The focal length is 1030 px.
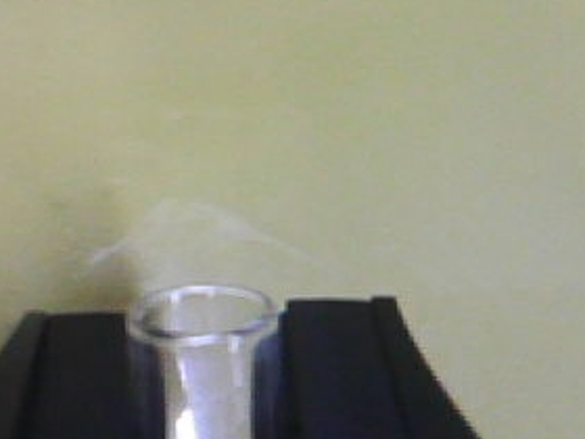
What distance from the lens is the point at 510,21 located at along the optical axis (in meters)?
0.215

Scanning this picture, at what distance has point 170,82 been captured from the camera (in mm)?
177

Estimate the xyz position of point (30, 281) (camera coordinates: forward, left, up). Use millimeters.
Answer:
(162, 41, -10)

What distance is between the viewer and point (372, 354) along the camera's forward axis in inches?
3.99

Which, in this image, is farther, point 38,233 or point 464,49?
point 464,49

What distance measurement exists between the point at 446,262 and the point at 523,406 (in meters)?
0.031

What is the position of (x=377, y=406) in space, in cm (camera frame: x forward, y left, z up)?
(9.5, -0.7, -1.6)

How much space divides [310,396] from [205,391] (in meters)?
0.018

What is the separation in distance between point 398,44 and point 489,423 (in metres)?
0.073

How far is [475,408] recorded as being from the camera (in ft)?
0.657

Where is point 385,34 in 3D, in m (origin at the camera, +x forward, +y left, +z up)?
(0.199, -0.018, 0.036)

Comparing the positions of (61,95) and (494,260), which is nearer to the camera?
(61,95)

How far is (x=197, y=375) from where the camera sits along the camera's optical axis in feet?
0.357

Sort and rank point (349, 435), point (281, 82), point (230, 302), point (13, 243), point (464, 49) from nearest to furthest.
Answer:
1. point (349, 435)
2. point (230, 302)
3. point (13, 243)
4. point (281, 82)
5. point (464, 49)

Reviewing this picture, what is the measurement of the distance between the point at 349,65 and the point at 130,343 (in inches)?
4.11

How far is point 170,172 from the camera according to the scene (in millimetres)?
175

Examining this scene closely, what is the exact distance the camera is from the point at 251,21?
0.608ft

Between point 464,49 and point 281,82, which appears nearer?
point 281,82

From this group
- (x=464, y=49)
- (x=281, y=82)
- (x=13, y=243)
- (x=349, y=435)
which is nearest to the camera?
(x=349, y=435)

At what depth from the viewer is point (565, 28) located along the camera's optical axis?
0.222m

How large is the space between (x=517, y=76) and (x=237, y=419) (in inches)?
4.96

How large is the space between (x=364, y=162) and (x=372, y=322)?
0.299 ft

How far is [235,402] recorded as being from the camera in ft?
0.360
